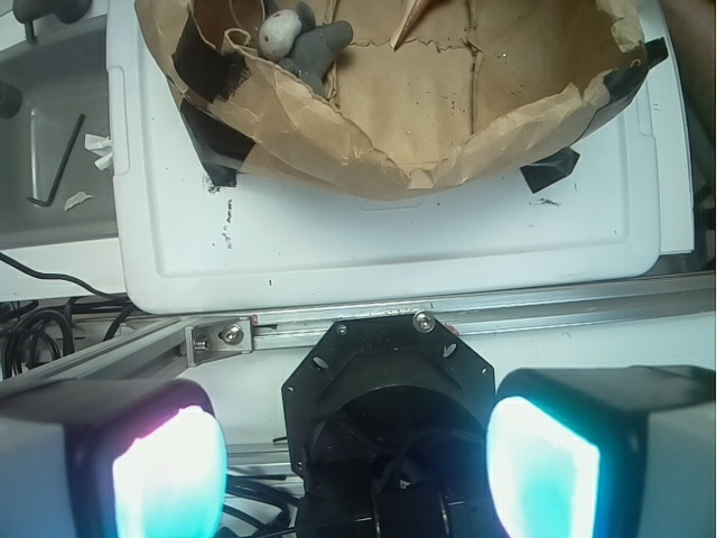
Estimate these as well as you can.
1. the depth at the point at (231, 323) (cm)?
29.5 centimetres.
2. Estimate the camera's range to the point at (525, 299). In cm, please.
28.6 centimetres.
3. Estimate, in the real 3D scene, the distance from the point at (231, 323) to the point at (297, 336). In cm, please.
5.4 centimetres.
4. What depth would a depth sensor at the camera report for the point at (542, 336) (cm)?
28.8 centimetres.
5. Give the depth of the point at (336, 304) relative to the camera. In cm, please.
29.4 centimetres.
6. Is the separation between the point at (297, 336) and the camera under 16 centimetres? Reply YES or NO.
NO.
